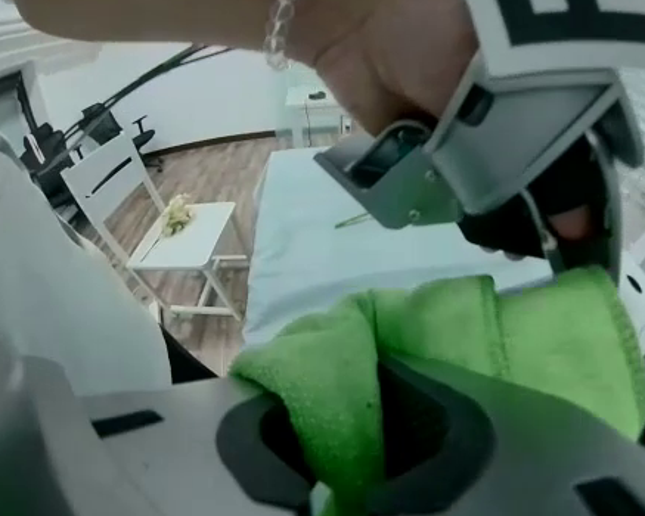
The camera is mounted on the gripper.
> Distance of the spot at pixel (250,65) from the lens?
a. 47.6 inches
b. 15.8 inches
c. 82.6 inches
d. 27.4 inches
c
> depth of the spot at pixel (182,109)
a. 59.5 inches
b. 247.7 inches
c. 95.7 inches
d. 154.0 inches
c
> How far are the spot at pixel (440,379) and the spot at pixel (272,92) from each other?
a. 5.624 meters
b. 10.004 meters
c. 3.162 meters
c
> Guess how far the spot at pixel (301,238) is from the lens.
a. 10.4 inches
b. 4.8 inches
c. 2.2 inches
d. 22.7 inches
a
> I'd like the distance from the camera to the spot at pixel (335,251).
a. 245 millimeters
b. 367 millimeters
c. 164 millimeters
a
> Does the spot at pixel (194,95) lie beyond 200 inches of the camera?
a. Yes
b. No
b
